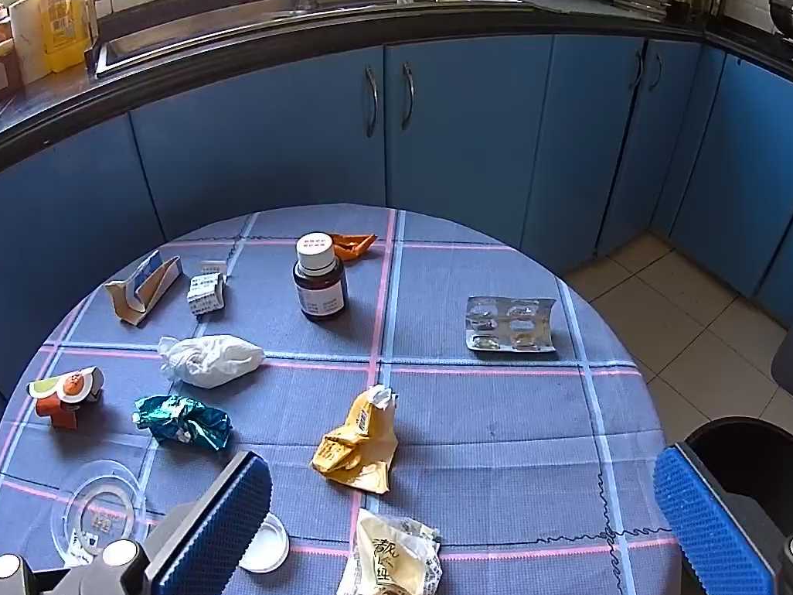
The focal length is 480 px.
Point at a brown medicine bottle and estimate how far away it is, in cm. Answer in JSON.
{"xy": [321, 285], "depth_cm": 37.4}
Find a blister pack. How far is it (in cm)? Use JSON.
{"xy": [512, 324], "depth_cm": 40.4}
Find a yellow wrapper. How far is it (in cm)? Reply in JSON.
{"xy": [358, 440], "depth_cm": 30.3}
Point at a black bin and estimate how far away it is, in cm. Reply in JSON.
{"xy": [764, 487], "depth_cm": 45.5}
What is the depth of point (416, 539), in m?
0.27
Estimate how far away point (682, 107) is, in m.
1.26
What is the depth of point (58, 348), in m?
0.35
